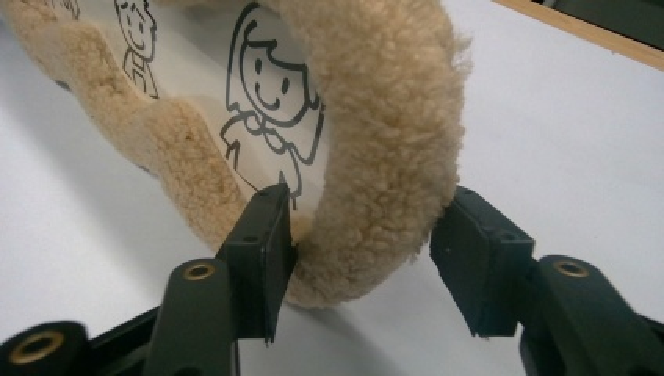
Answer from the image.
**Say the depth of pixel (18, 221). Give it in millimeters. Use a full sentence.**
Pixel (18, 221) has a depth from the camera of 146 mm.

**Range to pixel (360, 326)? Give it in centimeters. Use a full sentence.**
Pixel (360, 326) appears at a camera distance of 13.6 cm.

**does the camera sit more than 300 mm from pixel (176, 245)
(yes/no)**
no

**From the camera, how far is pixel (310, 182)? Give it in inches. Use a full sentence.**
Pixel (310, 182) is at a depth of 3.9 in.

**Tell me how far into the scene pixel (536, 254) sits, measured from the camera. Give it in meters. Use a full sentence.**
Pixel (536, 254) is at a depth of 0.167 m.

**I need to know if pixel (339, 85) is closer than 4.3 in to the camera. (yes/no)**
yes

